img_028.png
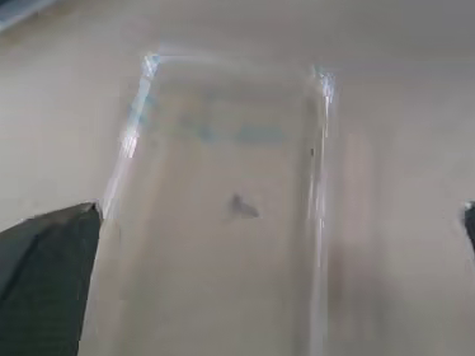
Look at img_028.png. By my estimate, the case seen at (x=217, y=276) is 122 millimetres from the camera.
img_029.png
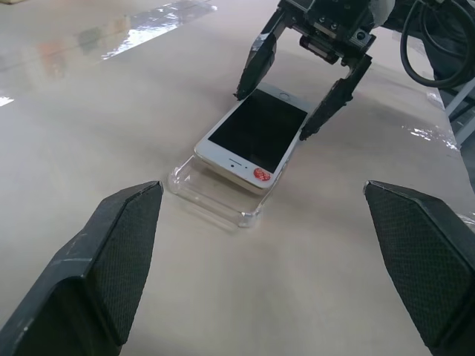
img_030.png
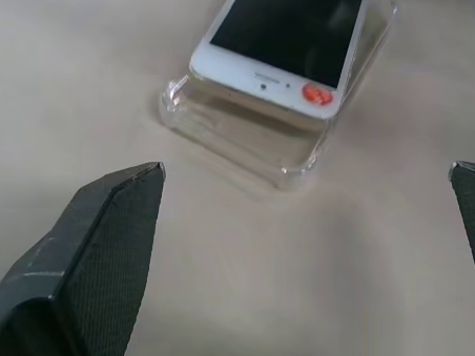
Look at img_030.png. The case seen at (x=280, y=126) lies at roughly 147 millimetres from the camera.
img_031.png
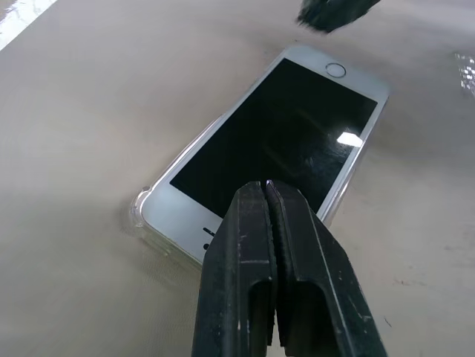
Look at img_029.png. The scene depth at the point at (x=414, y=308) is 73 millimetres.
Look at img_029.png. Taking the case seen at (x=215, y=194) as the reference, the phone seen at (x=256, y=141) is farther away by 31 millimetres.
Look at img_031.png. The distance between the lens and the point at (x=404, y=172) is 126 millimetres.
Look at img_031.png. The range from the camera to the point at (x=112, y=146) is 117 millimetres.
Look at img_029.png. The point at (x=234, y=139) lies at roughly 199 millimetres from the camera.
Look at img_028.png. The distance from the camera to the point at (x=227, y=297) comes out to 119 millimetres.
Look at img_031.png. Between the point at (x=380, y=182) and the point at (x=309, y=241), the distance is 74 millimetres.
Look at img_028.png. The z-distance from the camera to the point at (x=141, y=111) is 151 millimetres.
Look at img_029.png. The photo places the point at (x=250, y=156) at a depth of 189 millimetres.
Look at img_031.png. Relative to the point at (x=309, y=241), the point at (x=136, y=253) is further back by 33 millimetres.
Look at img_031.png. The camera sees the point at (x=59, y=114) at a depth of 122 millimetres.
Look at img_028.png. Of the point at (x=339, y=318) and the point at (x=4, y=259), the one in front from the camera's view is the point at (x=4, y=259).
